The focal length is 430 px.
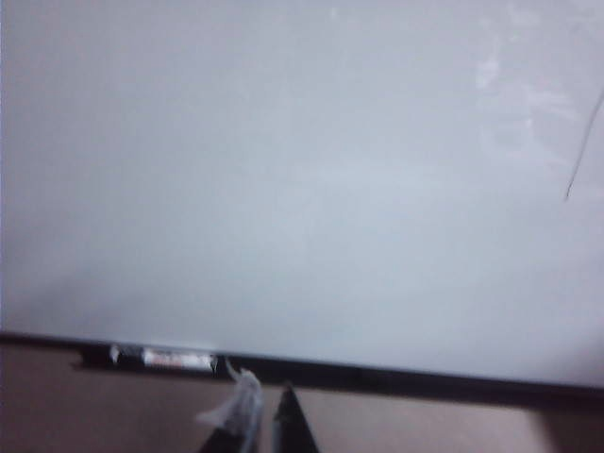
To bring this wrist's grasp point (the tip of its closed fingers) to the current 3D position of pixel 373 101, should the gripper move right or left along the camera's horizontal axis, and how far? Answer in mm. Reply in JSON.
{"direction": "right", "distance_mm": 61}

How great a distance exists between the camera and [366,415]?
1262 mm

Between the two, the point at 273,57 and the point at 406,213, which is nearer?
the point at 273,57

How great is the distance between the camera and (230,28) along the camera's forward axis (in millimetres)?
329

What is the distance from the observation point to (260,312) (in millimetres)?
453

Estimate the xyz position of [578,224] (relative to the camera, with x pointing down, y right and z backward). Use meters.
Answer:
(-0.003, 0.246, -0.395)

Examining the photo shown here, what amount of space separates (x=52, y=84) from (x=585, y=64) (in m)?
0.425

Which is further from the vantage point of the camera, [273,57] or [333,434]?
[333,434]

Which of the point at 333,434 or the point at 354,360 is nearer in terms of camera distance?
the point at 354,360

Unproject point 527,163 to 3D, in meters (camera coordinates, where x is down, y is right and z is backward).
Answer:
(-0.055, 0.187, -0.372)

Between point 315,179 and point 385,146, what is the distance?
0.067 m

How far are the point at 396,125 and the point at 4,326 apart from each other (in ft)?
1.528

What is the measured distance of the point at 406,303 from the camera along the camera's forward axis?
441 millimetres

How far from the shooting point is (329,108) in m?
0.354

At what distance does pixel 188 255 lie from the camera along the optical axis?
1.395 ft

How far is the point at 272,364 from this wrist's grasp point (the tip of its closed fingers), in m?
0.396

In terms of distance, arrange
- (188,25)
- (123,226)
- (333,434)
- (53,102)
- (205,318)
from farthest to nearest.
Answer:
1. (333,434)
2. (205,318)
3. (123,226)
4. (53,102)
5. (188,25)

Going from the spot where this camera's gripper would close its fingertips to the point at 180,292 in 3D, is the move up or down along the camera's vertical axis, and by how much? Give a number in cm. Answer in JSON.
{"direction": "down", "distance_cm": 2.9}

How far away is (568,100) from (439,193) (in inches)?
4.85

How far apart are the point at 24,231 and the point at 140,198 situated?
0.405 ft

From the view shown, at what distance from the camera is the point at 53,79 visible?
35.0 centimetres

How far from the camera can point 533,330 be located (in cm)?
45.1

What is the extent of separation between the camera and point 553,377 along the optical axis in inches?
18.88

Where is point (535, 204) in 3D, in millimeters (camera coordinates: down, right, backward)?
(-21, 203, -388)

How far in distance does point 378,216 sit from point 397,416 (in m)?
1.061

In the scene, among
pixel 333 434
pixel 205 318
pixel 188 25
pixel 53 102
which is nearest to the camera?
pixel 188 25

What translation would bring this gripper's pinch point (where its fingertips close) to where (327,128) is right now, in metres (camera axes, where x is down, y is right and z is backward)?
(-0.122, 0.024, -0.268)
